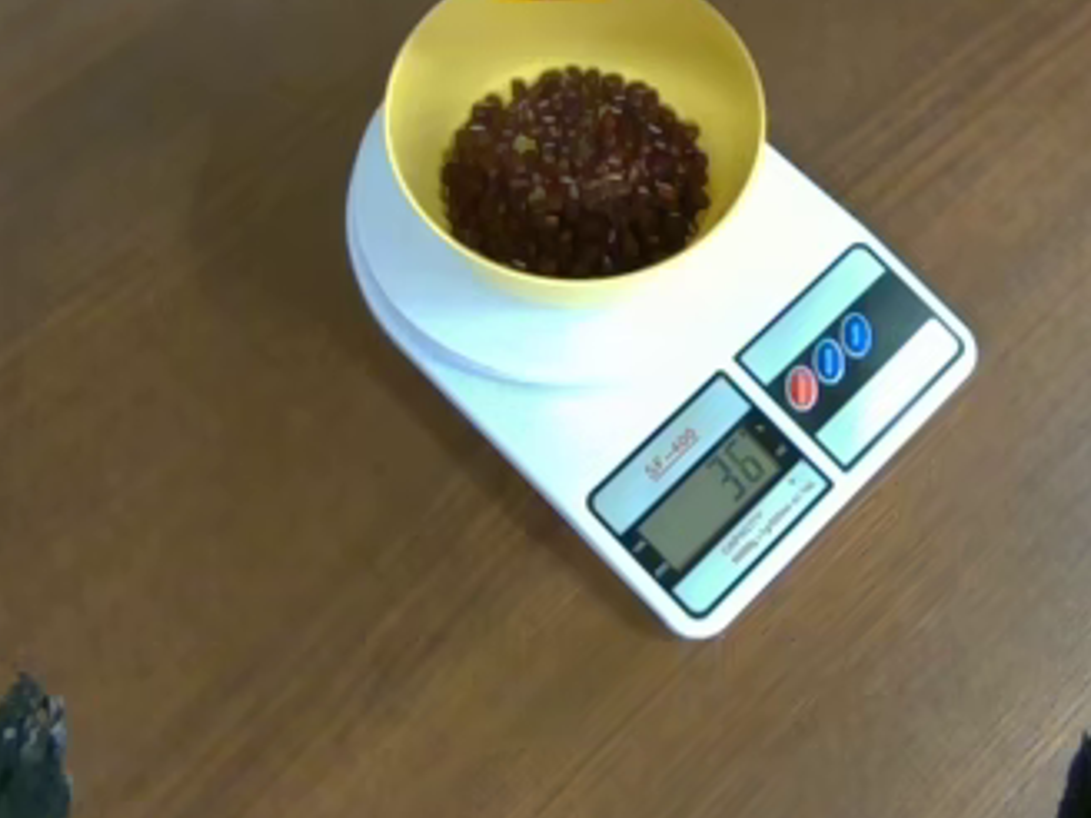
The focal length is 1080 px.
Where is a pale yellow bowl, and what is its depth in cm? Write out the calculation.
Location: (650, 34)
Opposite edges: (391, 152), (763, 131)
Size in pixels = √((763 - 391)² + (152 - 131)²) = 373 px
True size ≈ 12.0 cm
Depth = focal length × true size / size in pixels = 1080 × 12.0 / 373 = 34.7 cm
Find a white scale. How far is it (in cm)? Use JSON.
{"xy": [700, 407], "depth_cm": 37.4}
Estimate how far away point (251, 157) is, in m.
0.432
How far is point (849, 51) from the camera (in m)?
0.452
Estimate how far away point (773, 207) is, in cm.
39.7
